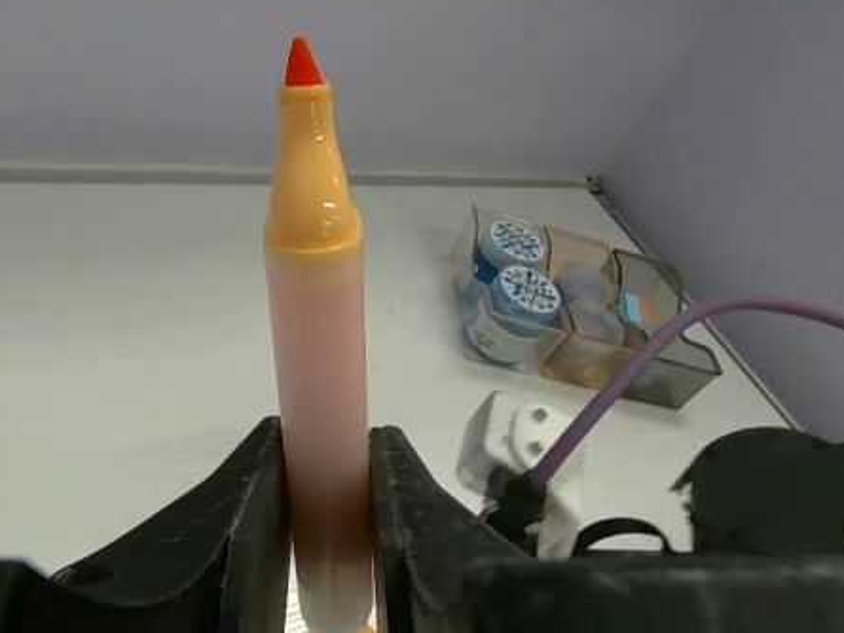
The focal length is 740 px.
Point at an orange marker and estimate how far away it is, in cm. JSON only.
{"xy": [311, 232], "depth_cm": 9.7}
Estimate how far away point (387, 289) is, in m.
0.703
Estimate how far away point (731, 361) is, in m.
0.839
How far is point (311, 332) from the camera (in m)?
0.105
